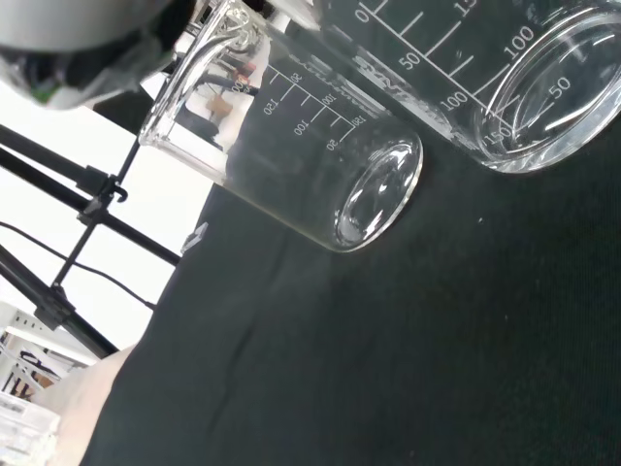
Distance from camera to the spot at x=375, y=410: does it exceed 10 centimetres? yes
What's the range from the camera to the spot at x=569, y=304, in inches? ~5.5 inches
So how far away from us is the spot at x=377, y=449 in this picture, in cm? ~17.1 centimetres
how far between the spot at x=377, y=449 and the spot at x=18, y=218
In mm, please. ~1849 millimetres
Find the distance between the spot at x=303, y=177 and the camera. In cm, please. ~26.5 centimetres
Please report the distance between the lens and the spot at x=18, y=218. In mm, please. ~1785 millimetres
